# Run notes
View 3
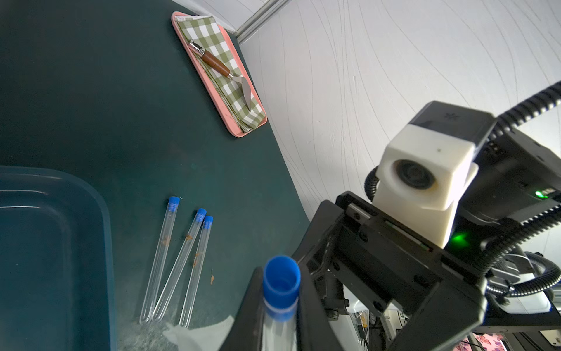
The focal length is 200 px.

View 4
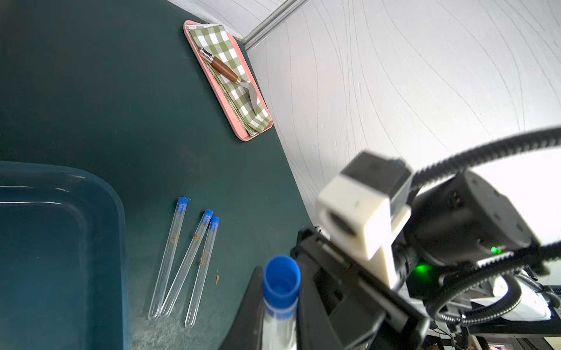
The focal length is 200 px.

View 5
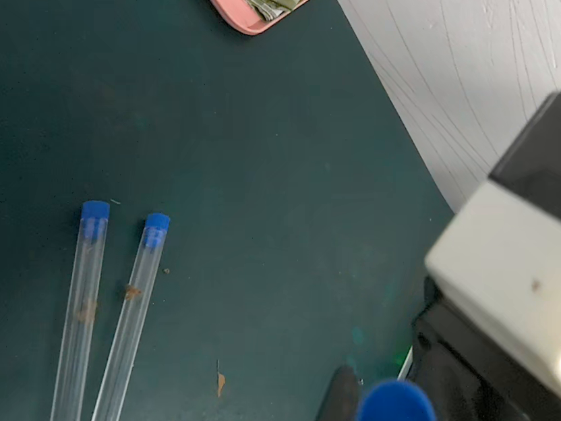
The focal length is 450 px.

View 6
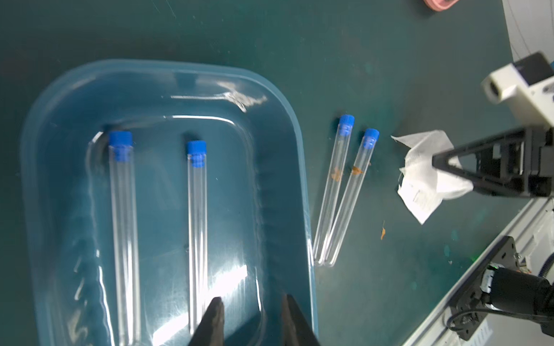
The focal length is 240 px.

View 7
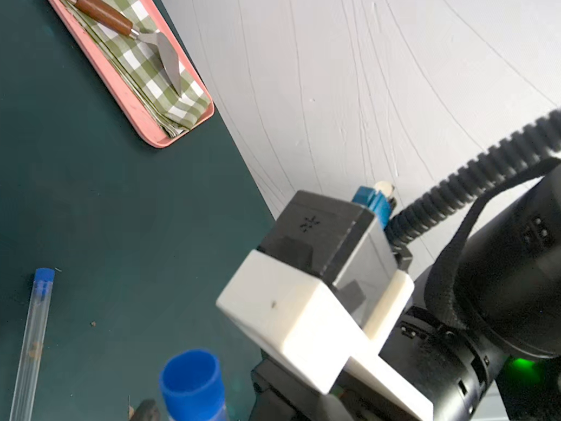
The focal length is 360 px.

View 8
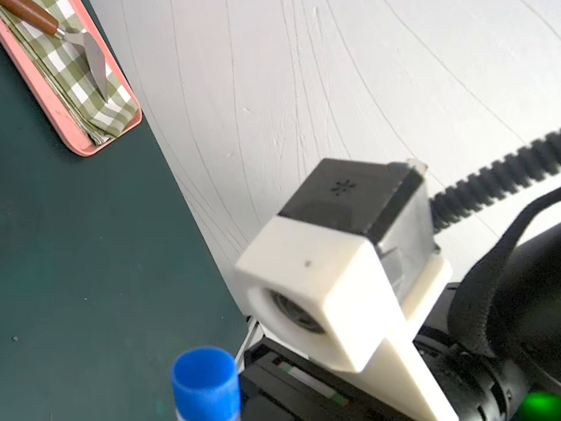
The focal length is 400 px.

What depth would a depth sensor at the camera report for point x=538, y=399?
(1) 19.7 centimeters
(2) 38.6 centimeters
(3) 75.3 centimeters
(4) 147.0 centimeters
1
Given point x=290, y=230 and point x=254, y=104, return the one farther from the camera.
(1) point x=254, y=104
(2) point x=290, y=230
1
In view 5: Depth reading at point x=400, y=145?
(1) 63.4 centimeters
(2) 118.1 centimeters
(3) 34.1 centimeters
1
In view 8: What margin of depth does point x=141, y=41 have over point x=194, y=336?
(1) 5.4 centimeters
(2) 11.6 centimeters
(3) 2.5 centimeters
2
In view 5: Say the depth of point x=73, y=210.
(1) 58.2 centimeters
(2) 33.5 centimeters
2
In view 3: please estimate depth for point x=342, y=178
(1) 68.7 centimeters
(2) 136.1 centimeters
1
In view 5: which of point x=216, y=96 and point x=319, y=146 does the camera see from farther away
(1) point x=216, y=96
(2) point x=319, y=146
2
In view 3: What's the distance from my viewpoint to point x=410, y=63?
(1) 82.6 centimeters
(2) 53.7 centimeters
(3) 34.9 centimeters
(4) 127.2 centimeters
2
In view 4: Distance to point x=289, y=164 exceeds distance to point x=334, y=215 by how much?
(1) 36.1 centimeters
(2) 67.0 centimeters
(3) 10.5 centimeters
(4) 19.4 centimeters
2
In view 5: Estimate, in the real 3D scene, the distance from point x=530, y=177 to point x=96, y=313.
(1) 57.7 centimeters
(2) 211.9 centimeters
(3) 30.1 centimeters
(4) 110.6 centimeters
3
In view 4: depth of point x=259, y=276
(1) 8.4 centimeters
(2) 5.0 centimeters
1
